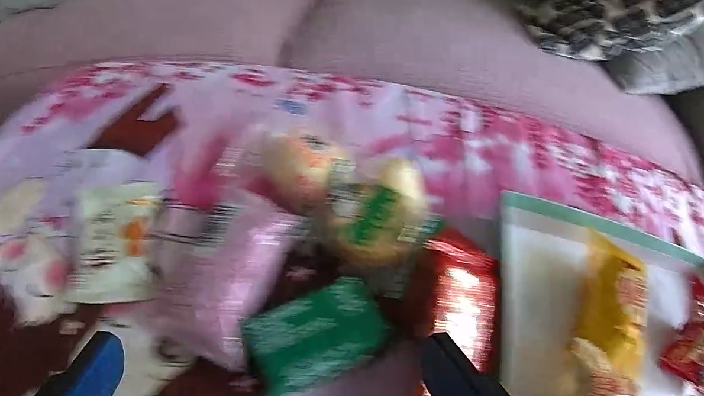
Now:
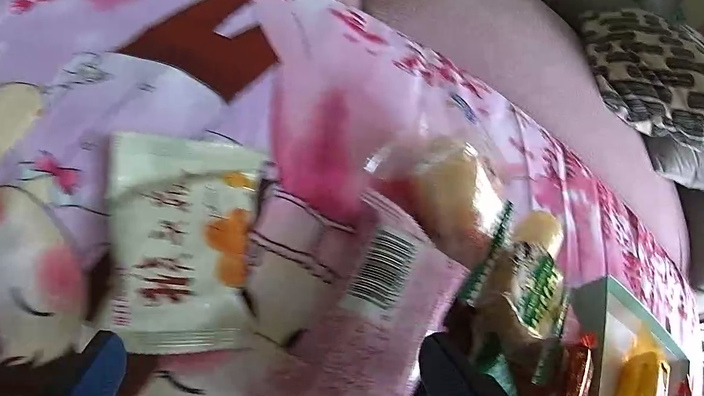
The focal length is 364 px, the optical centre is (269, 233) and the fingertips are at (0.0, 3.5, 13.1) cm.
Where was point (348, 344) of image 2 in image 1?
[186, 273]
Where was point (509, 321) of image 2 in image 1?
[339, 244]
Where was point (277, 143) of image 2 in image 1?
[176, 176]
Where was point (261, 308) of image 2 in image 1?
[165, 275]
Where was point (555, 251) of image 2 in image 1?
[406, 184]
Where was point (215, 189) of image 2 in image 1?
[127, 208]
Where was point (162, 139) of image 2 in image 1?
[102, 189]
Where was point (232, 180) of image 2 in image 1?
[138, 202]
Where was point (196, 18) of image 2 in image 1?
[131, 113]
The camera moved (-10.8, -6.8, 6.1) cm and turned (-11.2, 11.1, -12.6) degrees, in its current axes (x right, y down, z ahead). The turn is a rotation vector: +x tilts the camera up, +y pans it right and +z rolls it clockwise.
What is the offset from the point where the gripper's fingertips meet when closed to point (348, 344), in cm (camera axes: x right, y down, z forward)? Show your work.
Match in image 1: (186, 273)
Lens distortion: small
Without the rotation = (186, 273) rotated by (11.2, -11.1, 12.6) degrees = (108, 174)
Parallax in x = 108 − 348 = -240 px
Pixels from centre = 108 − 269 = -161 px
Depth = (focal length × move right − pixels from centre × move ahead) ÷ parallax = (364 × (-10.8) − (-161) × 6.1) ÷ (-240) = (-3931.2 − (-982.1)) ÷ (-240) = -2949.1 ÷ (-240) = 12.3 cm
Right of the camera ≈ 2.8 cm
Down from the camera ≈ 3.9 cm
Offset = (right, down, depth) − fingertips = (2.8, 3.9, 12.3) − (0.0, 3.5, 13.1) = (2.8, 0.4, -0.8) cm
Between the fingers? maybe
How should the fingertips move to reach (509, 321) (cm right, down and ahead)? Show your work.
Match in image 1: (339, 244)
Lens distortion: too large to triangulate
Estimated depth ≈ 13.8 cm
Right of the camera ≈ 11.1 cm
Down from the camera ≈ 4.1 cm
Offset = (right, down, depth) − fingertips = (11.1, 4.1, 13.8) − (0.0, 3.5, 13.1) = (11.1, 0.6, 0.7) cm
Between the fingers? no
